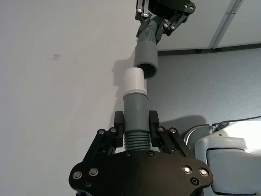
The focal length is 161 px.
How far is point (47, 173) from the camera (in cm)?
24.0
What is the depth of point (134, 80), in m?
0.18
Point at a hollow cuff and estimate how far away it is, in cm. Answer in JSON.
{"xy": [146, 57], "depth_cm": 20.1}
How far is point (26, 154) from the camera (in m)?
0.25
